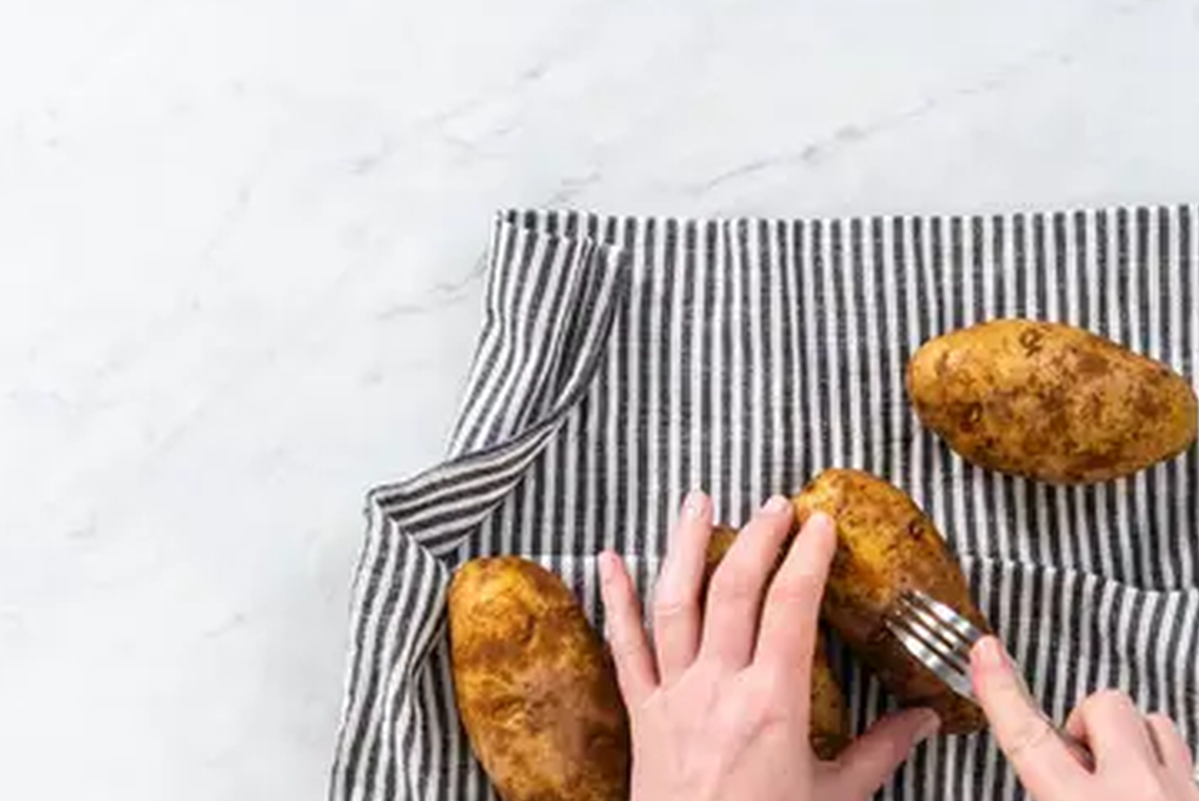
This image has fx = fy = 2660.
In this picture, how far from the camera is the metal fork located at [954, 673]?
a) 217 centimeters
b) 49 centimeters
c) 23 centimeters
d) 103 centimeters
d
Quick one: depth of the striped kitchen towel?
a) 217 centimeters
b) 112 centimeters
b
What's the camera depth reading for the surface at [240, 556]?
a) 114 centimeters
b) 58 centimeters
a
For this image, determine the depth of the potato located at [1051, 400].
a) 198 centimeters
b) 105 centimeters
c) 56 centimeters
d) 30 centimeters
b
